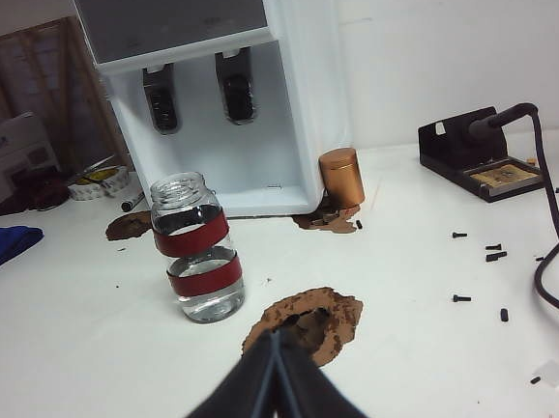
the bottle at (189,221) measured width (centimetres): 5.5
the copper cylinder measured width (centimetres): 4.5
length (the copper cylinder) (centimetres): 7.2
length of the bottle at (189,221) (centimetres): 13.6
shallower of the bottle at (189,221) and the copper cylinder: bottle
